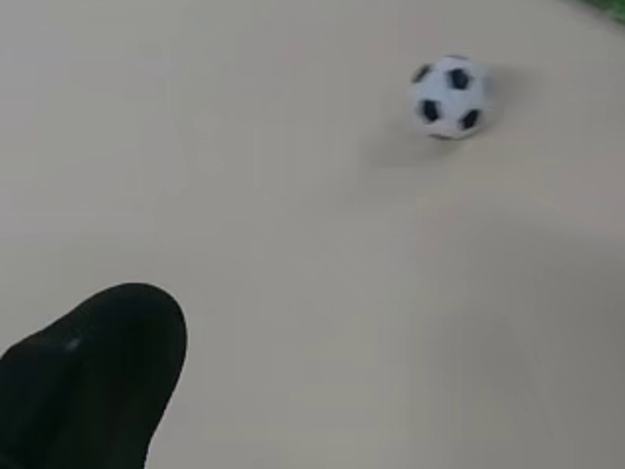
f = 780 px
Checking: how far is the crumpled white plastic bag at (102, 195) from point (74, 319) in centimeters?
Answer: Not in the image
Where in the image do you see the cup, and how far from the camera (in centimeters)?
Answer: Not in view
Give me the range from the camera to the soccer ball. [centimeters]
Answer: 22.3cm
